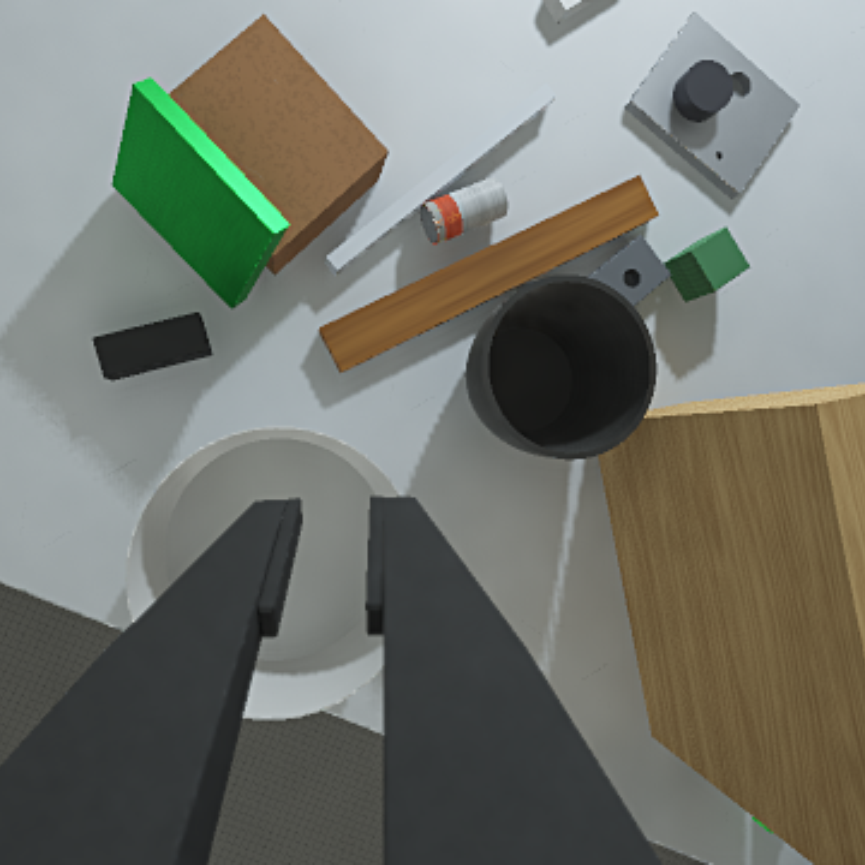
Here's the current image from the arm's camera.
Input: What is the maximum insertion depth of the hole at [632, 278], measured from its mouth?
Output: 0.008 m
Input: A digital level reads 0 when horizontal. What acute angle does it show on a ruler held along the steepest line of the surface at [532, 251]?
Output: 0 degrees
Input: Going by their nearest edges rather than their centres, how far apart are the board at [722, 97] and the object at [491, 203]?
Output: 0.118 m
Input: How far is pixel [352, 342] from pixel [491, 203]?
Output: 0.123 m
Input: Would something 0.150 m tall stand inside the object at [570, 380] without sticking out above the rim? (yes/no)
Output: no
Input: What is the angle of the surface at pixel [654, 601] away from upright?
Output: 0 degrees
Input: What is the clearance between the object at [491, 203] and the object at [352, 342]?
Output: 0.013 m
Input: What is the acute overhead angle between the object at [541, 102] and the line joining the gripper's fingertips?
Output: 38 degrees
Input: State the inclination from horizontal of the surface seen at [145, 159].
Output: 60 degrees
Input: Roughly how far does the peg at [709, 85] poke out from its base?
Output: 0.014 m
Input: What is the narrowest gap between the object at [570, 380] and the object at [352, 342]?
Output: 0.015 m
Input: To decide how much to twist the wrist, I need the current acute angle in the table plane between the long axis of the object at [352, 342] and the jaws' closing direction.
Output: 25 degrees
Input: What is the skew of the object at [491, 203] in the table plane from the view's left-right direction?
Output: 24 degrees
